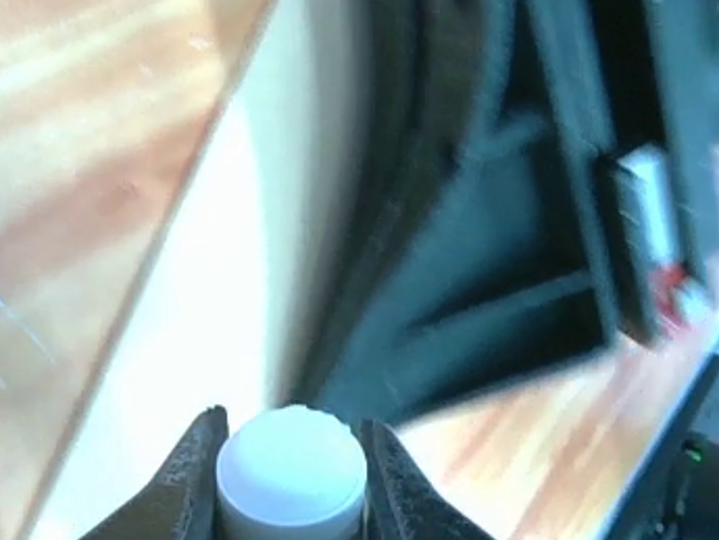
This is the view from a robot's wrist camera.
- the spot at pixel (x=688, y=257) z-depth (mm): 203
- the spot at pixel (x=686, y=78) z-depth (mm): 181
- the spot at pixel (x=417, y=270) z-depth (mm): 200
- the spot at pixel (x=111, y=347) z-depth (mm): 174
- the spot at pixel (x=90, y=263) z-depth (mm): 168
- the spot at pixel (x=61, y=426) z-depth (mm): 166
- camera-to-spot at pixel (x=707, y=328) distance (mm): 553
